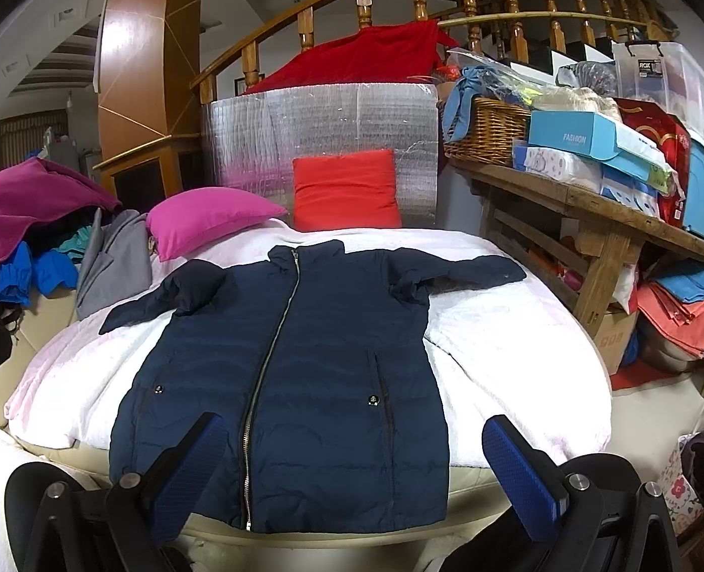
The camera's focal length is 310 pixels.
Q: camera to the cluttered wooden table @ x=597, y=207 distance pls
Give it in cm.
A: 52.1
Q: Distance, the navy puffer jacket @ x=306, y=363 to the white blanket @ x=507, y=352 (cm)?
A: 32.6
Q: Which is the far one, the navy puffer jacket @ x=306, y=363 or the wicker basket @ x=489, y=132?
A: wicker basket
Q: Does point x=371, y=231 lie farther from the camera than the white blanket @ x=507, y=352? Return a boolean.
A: true
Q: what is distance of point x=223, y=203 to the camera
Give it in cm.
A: 87.2
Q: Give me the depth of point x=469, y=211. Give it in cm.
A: 141.6
